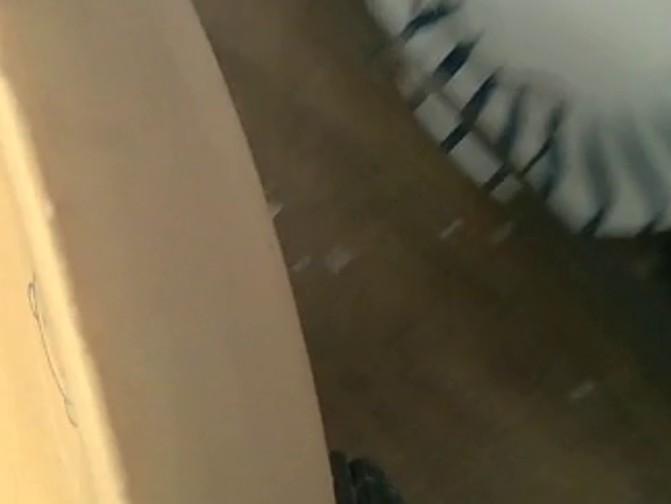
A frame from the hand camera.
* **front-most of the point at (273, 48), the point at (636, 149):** The point at (636, 149)
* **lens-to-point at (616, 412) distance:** 34.3 cm
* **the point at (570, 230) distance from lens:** 37.1 cm
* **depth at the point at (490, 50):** 34.5 cm
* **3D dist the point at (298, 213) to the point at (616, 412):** 15.9 cm
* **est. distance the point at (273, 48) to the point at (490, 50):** 11.6 cm
